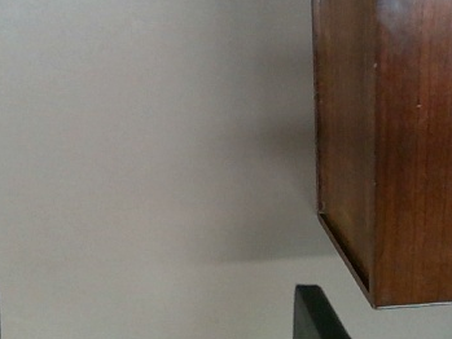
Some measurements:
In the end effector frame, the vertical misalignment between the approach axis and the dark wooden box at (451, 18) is 4.9 inches up.
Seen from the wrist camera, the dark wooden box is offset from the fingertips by 9.3 inches to the right.
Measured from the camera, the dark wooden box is 16.2 inches away.
